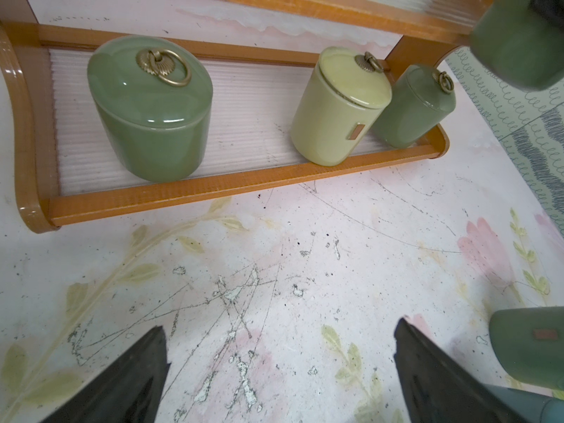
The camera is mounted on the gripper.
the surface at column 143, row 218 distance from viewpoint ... 211 mm
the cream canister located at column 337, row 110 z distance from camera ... 213 mm
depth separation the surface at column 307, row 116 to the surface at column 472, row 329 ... 59 mm
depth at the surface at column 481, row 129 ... 506 mm
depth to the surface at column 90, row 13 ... 265 mm
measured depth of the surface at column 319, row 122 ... 231 mm
